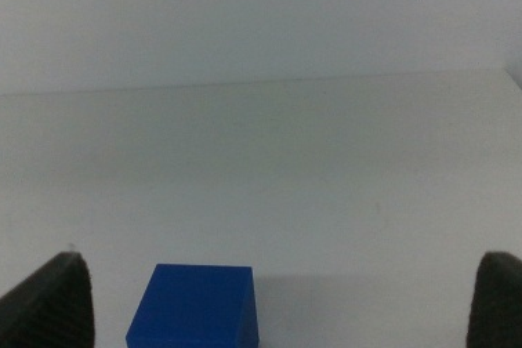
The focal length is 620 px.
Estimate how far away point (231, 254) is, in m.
0.397
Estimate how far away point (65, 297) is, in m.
0.103
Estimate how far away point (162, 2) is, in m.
0.599
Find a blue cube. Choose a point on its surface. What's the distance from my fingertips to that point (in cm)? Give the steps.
Where the fingertips would meet: at (278, 305), depth ≈ 11.9 cm
Blue cube: at (191, 339), depth ≈ 27.4 cm
Ahead = object depth - fingertip depth = 27.4 - 11.9 = 15.5 cm
Right of the fingertips ≈ -2.8 cm
Down from the fingertips ≈ 5.6 cm
Distance = sqrt(ahead^2 + right^2 + down^2) = sqrt(15.5^2 + (-2.8)^2 + 5.6^2) = 16.7 cm
